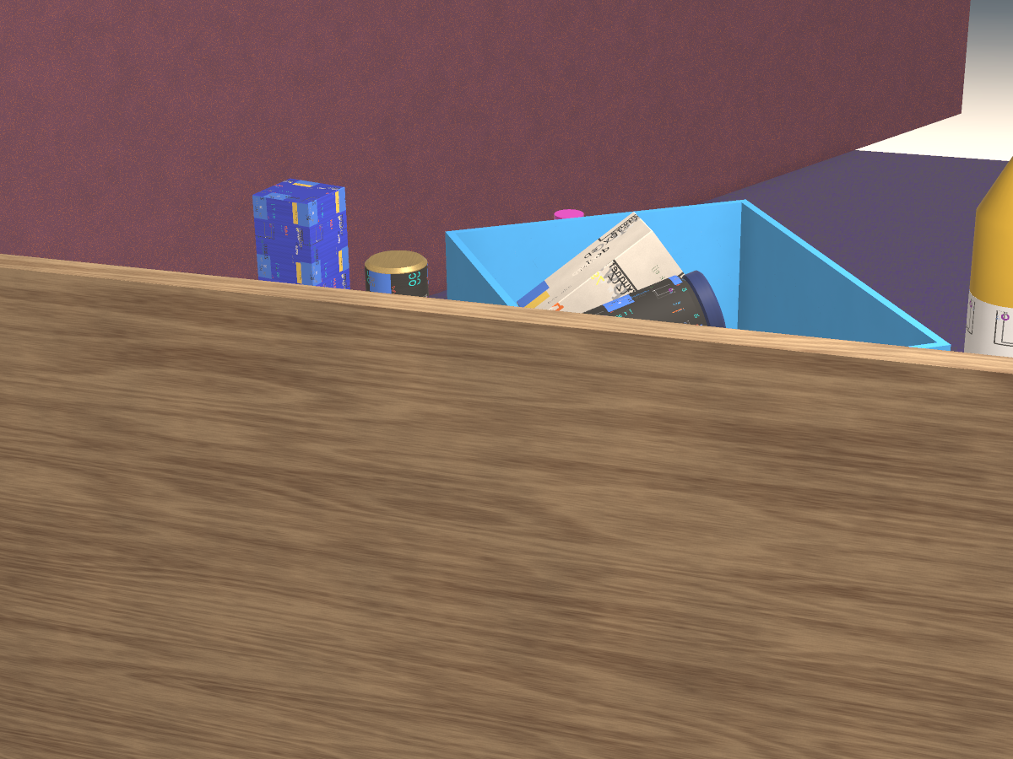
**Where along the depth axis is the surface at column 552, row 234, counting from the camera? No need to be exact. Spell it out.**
One hundred seventy-two centimetres.

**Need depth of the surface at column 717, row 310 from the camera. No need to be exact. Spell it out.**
One hundred fifty-one centimetres.

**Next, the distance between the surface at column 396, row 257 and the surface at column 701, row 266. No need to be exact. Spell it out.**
Thirty-four centimetres.

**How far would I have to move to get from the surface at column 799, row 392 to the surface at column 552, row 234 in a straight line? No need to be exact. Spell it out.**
Eighty-seven centimetres.

